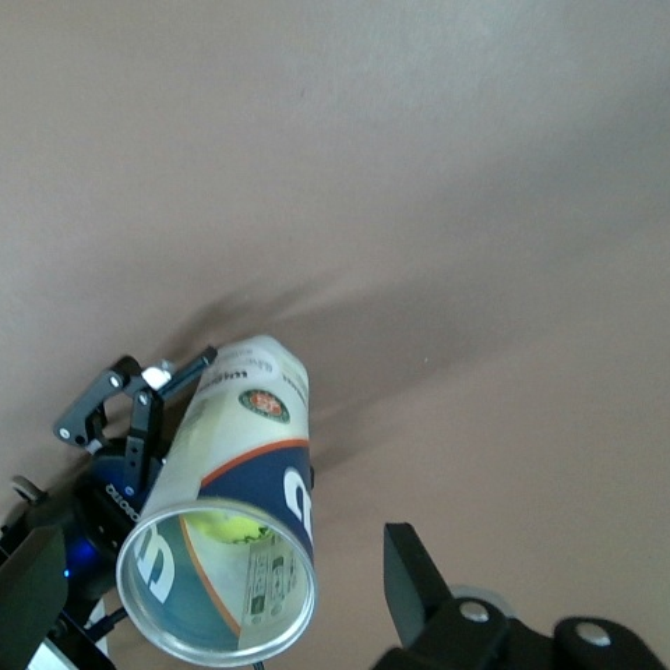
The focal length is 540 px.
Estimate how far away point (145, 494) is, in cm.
31.8
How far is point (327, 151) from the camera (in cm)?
35.2
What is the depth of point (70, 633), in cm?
28.6
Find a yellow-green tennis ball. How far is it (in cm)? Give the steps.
Pixel: (224, 528)
Edge pixels: (186, 520), (268, 534)
Size in the image = √((268 - 186)² + (534 - 520)²) = 83 px
Actual size ≈ 4.1 cm
Distance = focal length × actual size / size in the image = 540 × 4.1 / 83 = 26.7 cm
